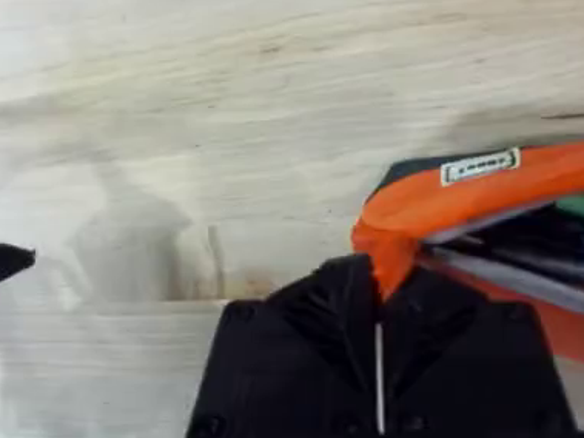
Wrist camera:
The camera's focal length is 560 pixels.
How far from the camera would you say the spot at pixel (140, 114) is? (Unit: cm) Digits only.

37.2

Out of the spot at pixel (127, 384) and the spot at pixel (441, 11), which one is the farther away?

spot at pixel (127, 384)

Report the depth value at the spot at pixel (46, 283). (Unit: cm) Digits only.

40.2

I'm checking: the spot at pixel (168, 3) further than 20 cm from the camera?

Yes

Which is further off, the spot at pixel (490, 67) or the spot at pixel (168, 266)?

spot at pixel (168, 266)

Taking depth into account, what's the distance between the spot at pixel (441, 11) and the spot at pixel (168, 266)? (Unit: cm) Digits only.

22.3

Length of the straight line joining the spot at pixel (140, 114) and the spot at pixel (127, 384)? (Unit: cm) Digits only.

17.3

